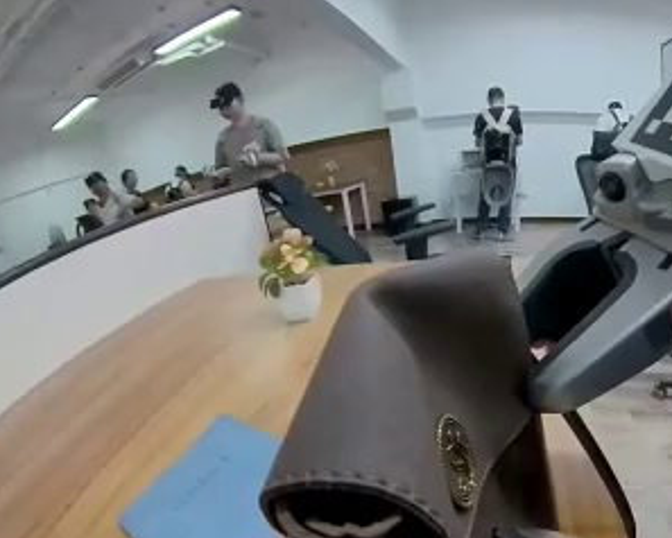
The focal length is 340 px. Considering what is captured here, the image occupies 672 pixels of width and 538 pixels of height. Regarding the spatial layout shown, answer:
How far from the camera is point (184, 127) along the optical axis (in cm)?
563.9

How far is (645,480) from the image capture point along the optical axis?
2.284 ft

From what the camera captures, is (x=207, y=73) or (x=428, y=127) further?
(x=207, y=73)

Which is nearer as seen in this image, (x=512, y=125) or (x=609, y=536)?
(x=609, y=536)

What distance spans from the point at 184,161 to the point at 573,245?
6.500m

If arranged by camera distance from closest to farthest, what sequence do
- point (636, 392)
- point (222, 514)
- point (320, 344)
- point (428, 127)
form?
point (222, 514) → point (320, 344) → point (636, 392) → point (428, 127)

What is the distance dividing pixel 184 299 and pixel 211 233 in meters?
0.353

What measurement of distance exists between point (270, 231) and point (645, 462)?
179.8 centimetres

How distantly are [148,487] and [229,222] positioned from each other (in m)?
1.135

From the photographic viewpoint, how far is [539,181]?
3943 mm

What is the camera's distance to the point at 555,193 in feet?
12.752

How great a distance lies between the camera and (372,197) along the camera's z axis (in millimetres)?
5073

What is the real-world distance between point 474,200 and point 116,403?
445.0cm

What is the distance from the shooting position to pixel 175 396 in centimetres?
46.0

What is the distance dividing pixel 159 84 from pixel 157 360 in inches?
255.03

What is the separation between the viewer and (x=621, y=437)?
896mm

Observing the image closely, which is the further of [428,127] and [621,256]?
[428,127]

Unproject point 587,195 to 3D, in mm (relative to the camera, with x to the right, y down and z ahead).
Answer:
(1341, -484, 1609)

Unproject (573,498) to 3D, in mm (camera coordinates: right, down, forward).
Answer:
(177, 169, 177)

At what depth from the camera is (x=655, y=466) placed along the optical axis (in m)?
0.727

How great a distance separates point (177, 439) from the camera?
363 millimetres

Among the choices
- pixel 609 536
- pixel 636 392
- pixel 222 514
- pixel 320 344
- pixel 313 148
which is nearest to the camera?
pixel 609 536

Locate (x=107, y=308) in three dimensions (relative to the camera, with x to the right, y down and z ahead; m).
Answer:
(-0.610, 0.076, 0.869)
